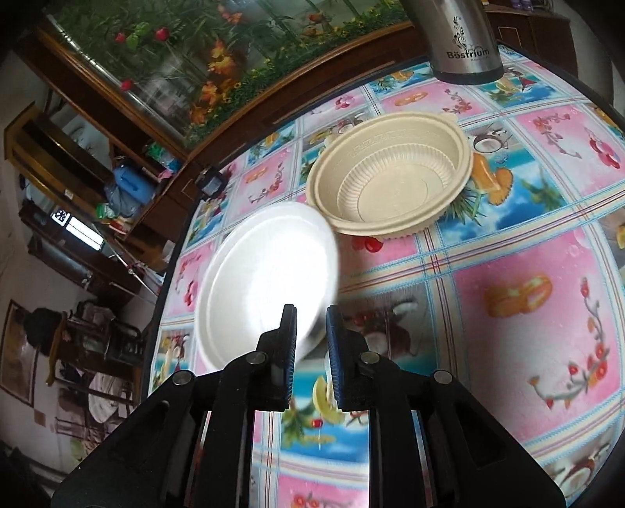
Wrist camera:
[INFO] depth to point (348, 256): 210 mm
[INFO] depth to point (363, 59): 768 mm
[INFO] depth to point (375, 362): 76 mm
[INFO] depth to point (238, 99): 985 mm
